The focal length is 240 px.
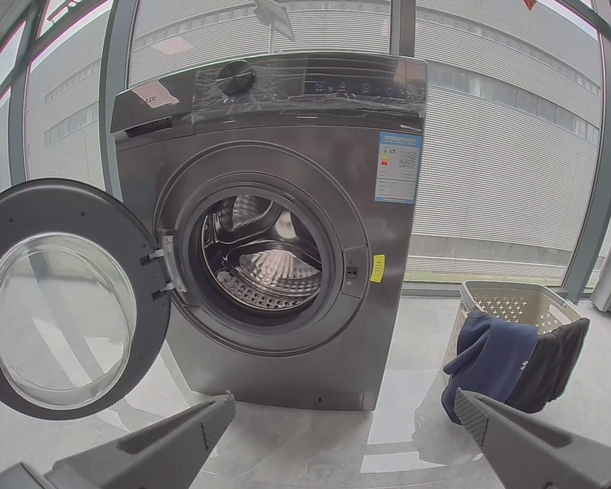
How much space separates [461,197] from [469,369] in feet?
3.10

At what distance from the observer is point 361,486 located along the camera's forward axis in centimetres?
36.5

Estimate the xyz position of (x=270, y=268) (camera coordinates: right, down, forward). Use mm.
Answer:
(-115, 76, 773)

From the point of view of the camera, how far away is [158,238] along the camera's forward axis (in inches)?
18.60

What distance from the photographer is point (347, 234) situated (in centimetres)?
40.7

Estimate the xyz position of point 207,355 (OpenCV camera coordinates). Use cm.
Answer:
(-26.5, 28.2, 55.9)

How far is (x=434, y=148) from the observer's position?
1.01 metres

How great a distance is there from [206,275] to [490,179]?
4.453ft

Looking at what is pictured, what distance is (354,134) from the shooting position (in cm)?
34.4

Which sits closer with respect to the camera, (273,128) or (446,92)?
(273,128)

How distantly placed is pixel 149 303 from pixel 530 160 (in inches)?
67.96

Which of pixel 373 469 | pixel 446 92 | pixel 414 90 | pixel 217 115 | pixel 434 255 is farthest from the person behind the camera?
pixel 434 255

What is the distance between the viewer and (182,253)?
0.47m

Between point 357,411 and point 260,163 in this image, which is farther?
point 357,411

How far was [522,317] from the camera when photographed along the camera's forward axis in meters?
0.60

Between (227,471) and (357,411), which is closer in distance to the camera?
(227,471)

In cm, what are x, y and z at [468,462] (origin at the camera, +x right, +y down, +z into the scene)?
(41.1, 56.2, 35.5)

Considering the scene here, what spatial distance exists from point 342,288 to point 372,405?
1.313 feet

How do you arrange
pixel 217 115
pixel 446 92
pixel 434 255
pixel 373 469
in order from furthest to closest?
pixel 434 255 → pixel 446 92 → pixel 373 469 → pixel 217 115

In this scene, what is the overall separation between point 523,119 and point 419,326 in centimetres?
124.6

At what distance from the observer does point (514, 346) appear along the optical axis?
0.37 metres

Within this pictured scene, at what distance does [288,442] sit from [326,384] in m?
0.20

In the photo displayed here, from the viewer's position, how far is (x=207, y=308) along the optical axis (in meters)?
0.51
